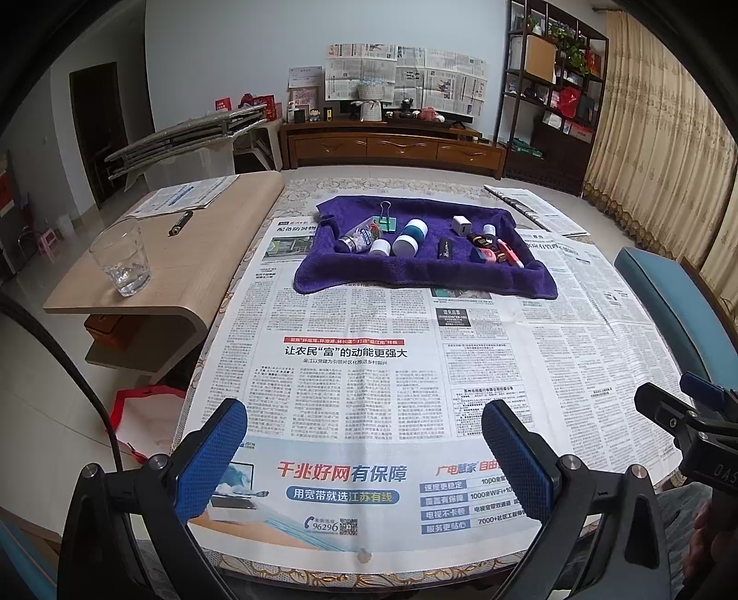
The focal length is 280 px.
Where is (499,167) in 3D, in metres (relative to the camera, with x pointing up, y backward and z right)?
(1.288, -1.936, 1.131)

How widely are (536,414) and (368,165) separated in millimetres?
2191

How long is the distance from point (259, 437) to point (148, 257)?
1.149ft

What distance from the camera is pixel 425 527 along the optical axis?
18.0cm

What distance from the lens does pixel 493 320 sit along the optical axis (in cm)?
33.5

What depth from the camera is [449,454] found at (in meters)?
0.225

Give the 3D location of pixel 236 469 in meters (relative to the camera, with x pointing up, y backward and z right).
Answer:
(-0.131, -0.208, -0.113)

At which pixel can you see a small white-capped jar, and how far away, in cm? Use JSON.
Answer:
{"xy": [380, 248], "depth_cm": 38.1}

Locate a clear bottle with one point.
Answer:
(357, 237)

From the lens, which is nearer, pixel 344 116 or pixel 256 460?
pixel 256 460

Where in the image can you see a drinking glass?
(120, 263)

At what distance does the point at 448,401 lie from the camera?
10.29 inches

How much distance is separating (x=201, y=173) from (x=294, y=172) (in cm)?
87.9

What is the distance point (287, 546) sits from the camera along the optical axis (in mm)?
167

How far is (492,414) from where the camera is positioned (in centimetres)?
9.6

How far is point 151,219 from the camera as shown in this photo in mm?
453

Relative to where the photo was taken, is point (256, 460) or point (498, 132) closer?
point (256, 460)

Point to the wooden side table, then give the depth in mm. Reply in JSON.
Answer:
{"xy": [152, 258], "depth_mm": 352}

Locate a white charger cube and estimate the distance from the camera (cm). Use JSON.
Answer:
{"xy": [461, 226], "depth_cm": 45.3}

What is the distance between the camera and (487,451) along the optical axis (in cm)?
22.4

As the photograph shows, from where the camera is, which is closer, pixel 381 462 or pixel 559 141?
pixel 381 462

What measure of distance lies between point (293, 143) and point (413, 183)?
1674 millimetres

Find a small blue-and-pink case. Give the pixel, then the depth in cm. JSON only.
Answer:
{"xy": [482, 254], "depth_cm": 39.6}
